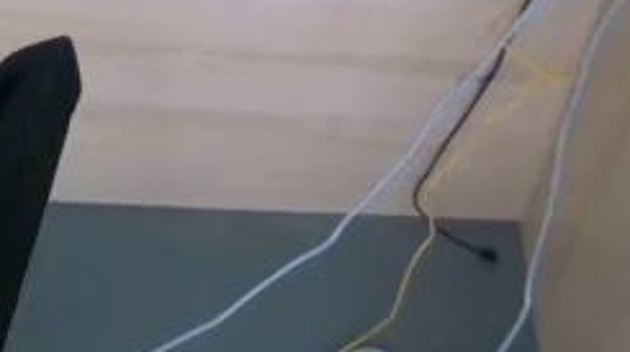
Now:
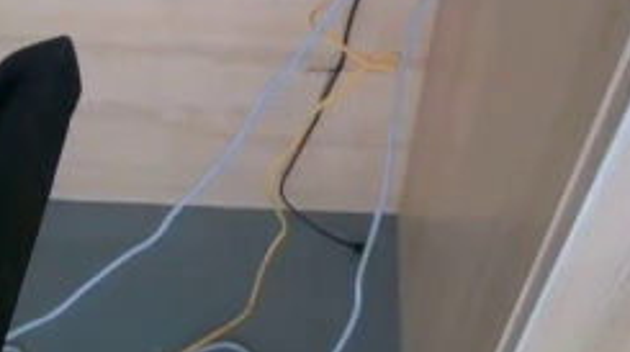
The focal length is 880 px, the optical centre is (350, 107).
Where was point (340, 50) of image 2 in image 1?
[496, 60]
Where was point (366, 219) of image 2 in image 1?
[491, 225]
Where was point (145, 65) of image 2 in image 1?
[297, 75]
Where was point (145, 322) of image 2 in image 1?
[287, 329]
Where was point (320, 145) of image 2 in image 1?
[457, 152]
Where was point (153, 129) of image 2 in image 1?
[292, 138]
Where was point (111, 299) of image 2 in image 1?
[250, 306]
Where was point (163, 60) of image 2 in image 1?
[316, 70]
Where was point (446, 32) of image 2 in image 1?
[623, 43]
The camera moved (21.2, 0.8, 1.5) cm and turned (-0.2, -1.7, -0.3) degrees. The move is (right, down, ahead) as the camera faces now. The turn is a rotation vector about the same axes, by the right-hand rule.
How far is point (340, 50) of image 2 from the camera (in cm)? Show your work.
Match in image 1: (496, 60)
Lens distortion: small
Corrected for the turn = (496, 60) rotated by (0.2, 1.7, 0.3) degrees = (523, 57)
Shift in x = 523 - 340 = 183 px
Pixels from centre = 523 - 350 = 173 px
Depth = (focal length × move right - pixels from centre × move ahead) / shift = (880 × 21.2 - 173 × 1.5) / 183 = (18656 - 259.5) / 183 = 18396.5 / 183 = 100.5 cm
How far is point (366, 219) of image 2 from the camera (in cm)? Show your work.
Match in image 1: (491, 225)
Lens distortion: small
Corrected for the turn = (491, 225) rotated by (0.2, 1.7, 0.3) degrees = (517, 223)
Shift in x = 517 - 366 = 151 px
Pixels from centre = 517 - 350 = 167 px
Depth = (focal length × move right - pixels from centre × move ahead) / shift = (880 × 21.2 - 167 × 1.5) / 151 = (18656 - 250.5) / 151 = 18405.5 / 151 = 121.9 cm
